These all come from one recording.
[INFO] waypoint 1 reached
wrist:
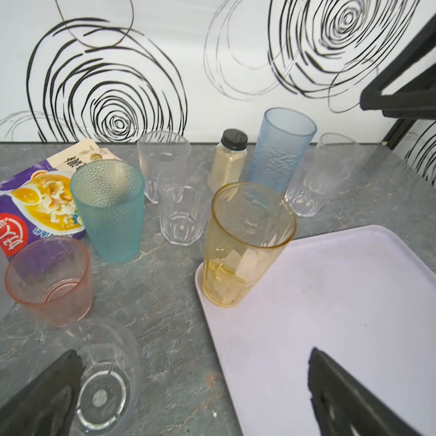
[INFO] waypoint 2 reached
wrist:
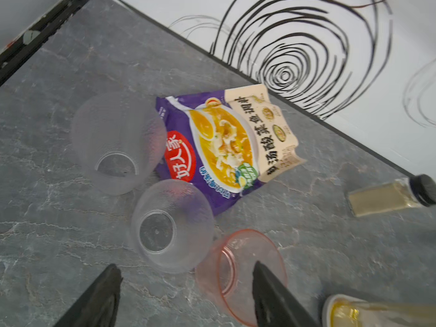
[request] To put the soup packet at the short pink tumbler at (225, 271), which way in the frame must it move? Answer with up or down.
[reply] down
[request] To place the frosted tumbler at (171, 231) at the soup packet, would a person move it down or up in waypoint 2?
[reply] up
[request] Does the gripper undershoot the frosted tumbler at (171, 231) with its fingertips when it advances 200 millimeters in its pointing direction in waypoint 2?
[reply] no
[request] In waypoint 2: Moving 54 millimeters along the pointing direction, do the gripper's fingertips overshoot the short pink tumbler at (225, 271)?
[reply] no
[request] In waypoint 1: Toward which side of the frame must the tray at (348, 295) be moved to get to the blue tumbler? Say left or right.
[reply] left
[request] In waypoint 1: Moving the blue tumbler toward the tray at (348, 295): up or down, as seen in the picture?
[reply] down
